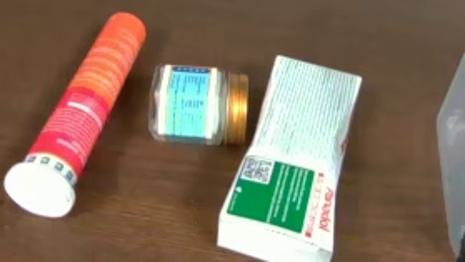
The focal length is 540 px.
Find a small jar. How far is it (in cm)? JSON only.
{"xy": [195, 92], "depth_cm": 28.4}
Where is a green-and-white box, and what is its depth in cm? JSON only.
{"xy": [277, 214], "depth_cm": 24.1}
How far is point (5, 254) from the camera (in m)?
0.251
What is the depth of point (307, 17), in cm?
40.6
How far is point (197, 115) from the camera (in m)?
0.282
